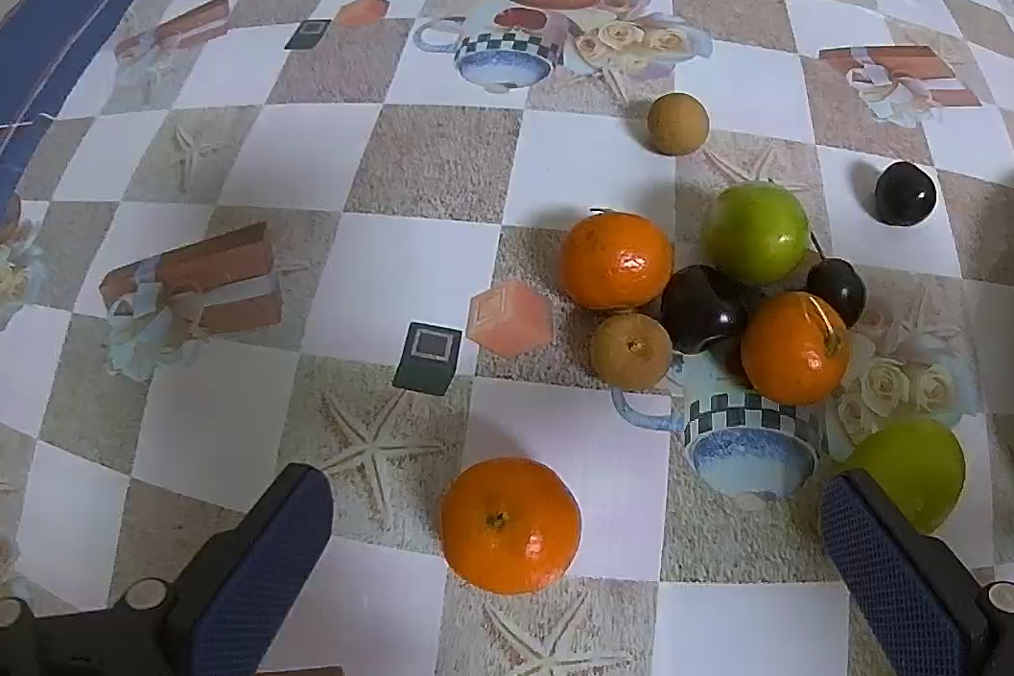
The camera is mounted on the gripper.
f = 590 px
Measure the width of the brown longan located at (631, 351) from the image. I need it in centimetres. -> To grasp the brown longan located at (631, 351), the gripper must open about 2.6 cm.
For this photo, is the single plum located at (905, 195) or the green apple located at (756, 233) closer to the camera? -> Looking at the single plum located at (905, 195) and the green apple located at (756, 233), the camera sits closer to the green apple.
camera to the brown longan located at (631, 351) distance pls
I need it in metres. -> Seen from the camera, the brown longan located at (631, 351) lies at a depth of 0.182 m.
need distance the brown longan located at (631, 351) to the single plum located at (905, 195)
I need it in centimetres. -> Taking depth into account, the brown longan located at (631, 351) and the single plum located at (905, 195) are 14.2 cm apart.
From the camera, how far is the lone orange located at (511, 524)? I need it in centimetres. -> The range from the camera to the lone orange located at (511, 524) is 14.7 cm.
